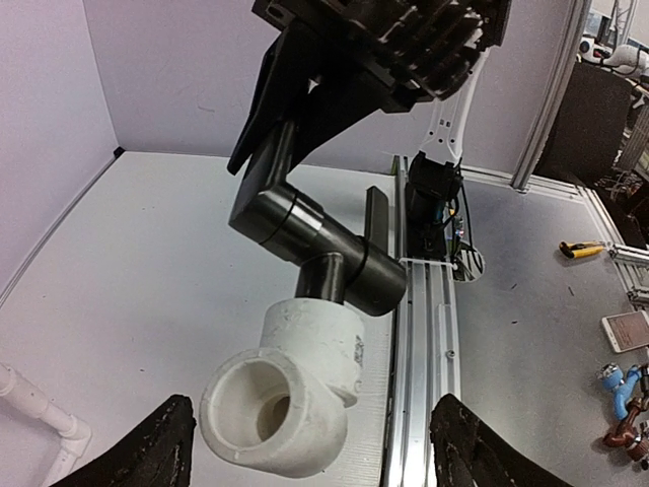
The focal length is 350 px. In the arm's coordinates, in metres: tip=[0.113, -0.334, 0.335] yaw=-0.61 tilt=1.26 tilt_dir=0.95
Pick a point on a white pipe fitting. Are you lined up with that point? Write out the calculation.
White pipe fitting: pixel (271, 416)
Spot straight below the gripper: (316, 412)
Error right in the image ~ -0.015 m
Error up in the image ~ 0.001 m
Image right, in the arm's axes = (cos(yaw), sin(yaw)) = (cos(-0.61), sin(-0.61)) = (0.820, -0.573)
Image up, in the arm's axes = (-sin(yaw), cos(yaw)) = (0.573, 0.820)
Move = error right * image right + error up * image up = -0.015 * (0.820, -0.573) + 0.001 * (0.573, 0.820) = (-0.012, 0.009) m
Target = tip + move = (0.113, -0.334) + (-0.012, 0.009) = (0.101, -0.325) m
Distance to move = sqrt((-0.012)**2 + 0.009**2) = 0.015 m
Lined up (within 0.02 m)? 0.015 < 0.02, so yes
